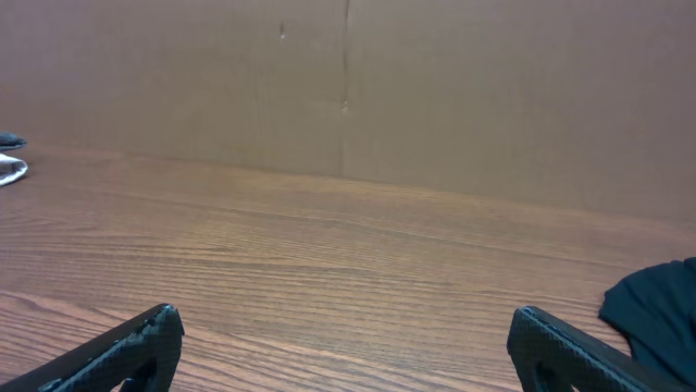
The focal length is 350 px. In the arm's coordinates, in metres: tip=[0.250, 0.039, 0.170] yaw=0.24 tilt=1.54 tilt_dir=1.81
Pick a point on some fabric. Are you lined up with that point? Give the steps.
Fabric: at (648, 308)
Spot straight below the gripper: below the image
Gap right in the image ≈ 0.325 m
Gap up in the image ≈ 0.207 m
Image right, in the arm's axes = (cos(yaw), sin(yaw)) = (cos(0.24), sin(0.24)) = (0.971, 0.238)
Image up, in the arm's axes = (-sin(yaw), cos(yaw)) = (-0.238, 0.971)
Move = gap right × image right + gap up × image up = 0.325 × (0.971, 0.238) + 0.207 × (-0.238, 0.971) = (0.266, 0.278) m
Target = tip + move = (0.250, 0.039) + (0.266, 0.278) = (0.516, 0.317) m
Length of the move = √(0.266² + 0.278²) = 0.385 m
Lined up (within 0.02 m)? 0.385 ≥ 0.02, so no
